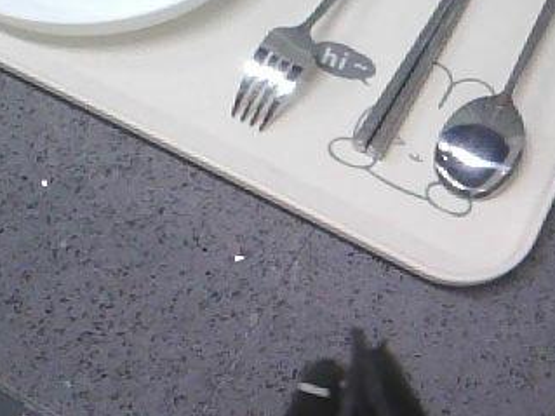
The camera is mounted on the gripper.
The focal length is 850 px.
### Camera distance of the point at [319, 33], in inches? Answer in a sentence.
The range from the camera to the point at [319, 33] is 15.8 inches.

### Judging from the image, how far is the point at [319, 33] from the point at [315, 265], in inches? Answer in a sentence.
The point at [315, 265] lies at a distance from the point at [319, 33] of about 4.7 inches.

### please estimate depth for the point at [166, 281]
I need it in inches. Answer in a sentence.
The z-distance from the camera to the point at [166, 281] is 13.6 inches.

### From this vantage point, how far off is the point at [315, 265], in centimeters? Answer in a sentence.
Seen from the camera, the point at [315, 265] lies at a depth of 34.9 centimeters.

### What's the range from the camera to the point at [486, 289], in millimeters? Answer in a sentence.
Measured from the camera, the point at [486, 289] is 343 millimeters away.

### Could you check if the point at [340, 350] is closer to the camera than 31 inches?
yes

